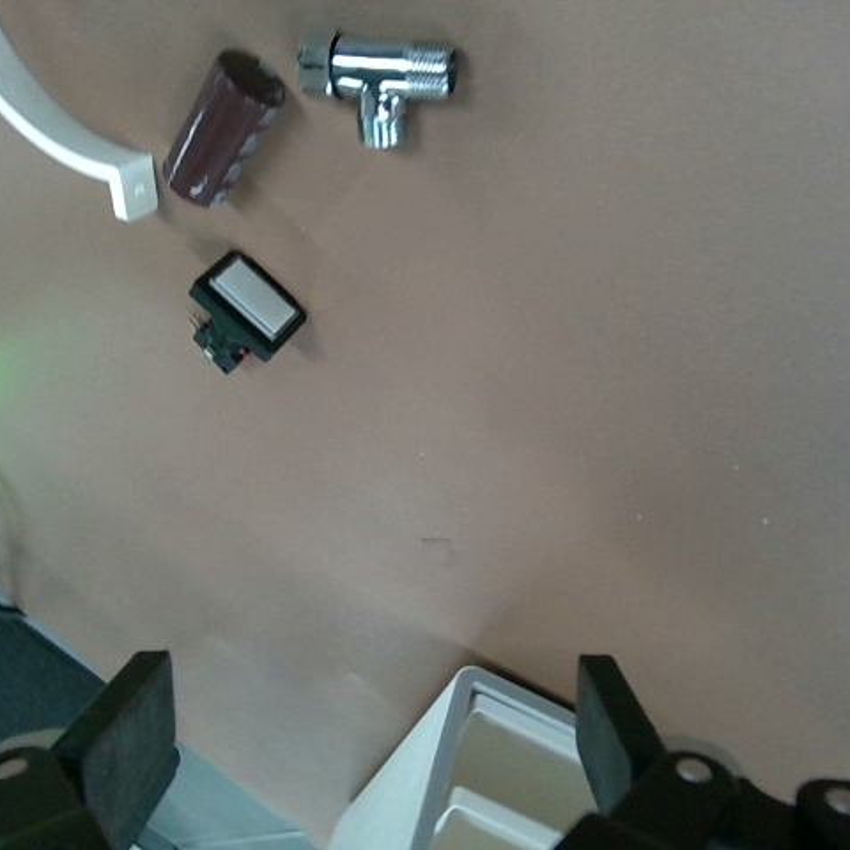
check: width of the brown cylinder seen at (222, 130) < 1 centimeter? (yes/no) no
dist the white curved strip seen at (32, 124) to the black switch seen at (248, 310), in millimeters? Around 127 millimeters.
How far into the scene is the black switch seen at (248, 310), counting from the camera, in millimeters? It's roughly 328 millimeters from the lens.
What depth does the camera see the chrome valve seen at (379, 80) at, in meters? About 0.252 meters from the camera.
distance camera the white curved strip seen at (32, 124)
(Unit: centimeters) Somewhere near 31.1 centimeters.
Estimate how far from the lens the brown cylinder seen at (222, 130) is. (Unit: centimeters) That's 27.8 centimeters.
